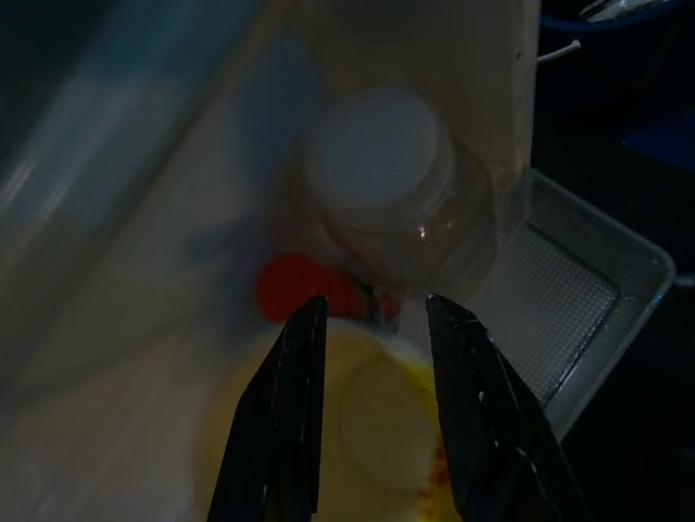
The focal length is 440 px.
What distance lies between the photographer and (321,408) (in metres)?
0.081

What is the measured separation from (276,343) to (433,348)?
0.038m

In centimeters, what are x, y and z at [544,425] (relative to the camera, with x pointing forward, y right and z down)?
(7.2, 3.1, 2.7)

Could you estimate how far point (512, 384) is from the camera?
78mm

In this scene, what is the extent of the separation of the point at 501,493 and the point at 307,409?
33mm

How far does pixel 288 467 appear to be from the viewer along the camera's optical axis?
0.220ft

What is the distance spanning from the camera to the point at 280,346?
87 mm

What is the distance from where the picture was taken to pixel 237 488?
0.205ft

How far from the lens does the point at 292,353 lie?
0.085 meters

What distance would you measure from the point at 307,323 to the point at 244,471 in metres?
0.036

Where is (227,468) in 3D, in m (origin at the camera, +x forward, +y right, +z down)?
(0.066, -0.019, 0.031)

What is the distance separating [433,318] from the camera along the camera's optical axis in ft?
0.345

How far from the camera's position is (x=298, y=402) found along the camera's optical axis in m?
0.075

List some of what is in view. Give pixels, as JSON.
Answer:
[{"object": "white cap", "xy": [381, 152]}, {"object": "red cap", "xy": [286, 287]}, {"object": "yellow lid", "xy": [369, 434]}]
